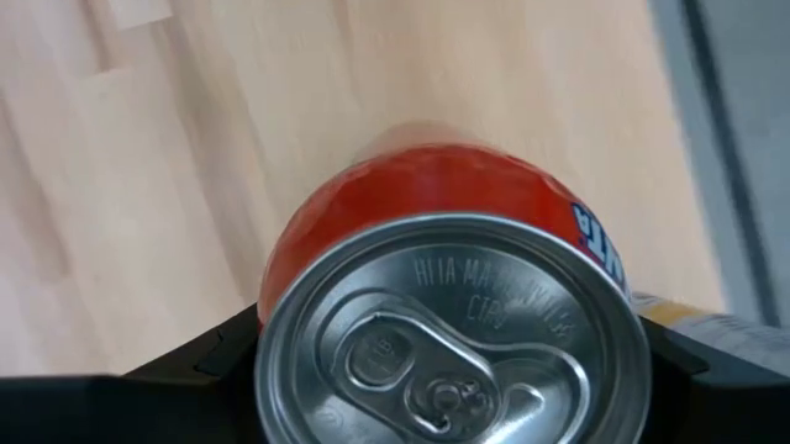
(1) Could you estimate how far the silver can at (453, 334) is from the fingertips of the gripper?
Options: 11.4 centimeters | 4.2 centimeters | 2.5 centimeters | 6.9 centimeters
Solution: 4.2 centimeters
